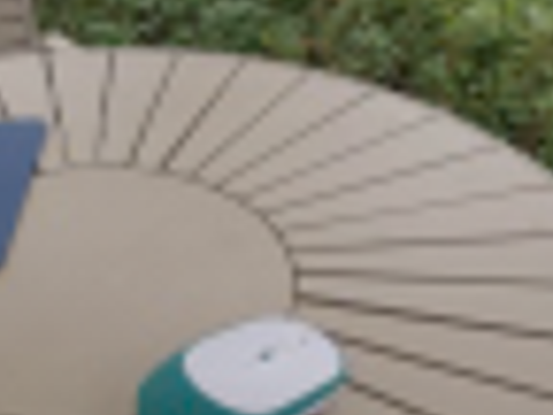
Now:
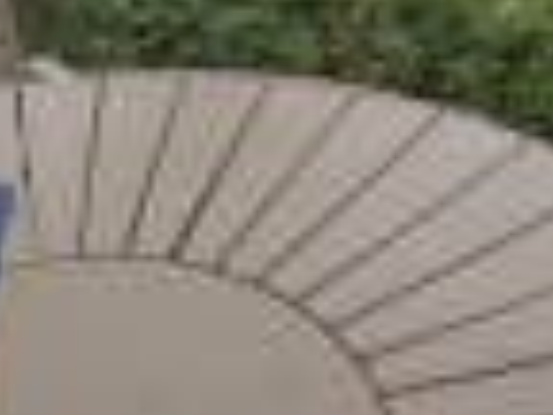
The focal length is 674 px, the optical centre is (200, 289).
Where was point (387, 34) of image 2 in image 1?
[367, 31]
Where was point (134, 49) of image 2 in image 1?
[133, 33]
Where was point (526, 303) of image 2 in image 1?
[405, 213]
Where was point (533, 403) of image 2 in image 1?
[396, 268]
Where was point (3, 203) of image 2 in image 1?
[41, 130]
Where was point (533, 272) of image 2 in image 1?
[416, 196]
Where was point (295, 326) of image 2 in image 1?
[239, 213]
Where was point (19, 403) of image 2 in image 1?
[55, 245]
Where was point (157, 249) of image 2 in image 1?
[149, 165]
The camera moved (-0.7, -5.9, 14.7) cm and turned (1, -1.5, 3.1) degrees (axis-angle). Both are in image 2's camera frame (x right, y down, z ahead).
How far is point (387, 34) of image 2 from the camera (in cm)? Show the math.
Same point in image 1: (367, 31)
Lens distortion: too large to triangulate
Depth by eye: about 164.7 cm
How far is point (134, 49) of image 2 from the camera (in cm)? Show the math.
Same point in image 1: (133, 33)
Lens distortion: too large to triangulate
Depth by eye: about 220.5 cm
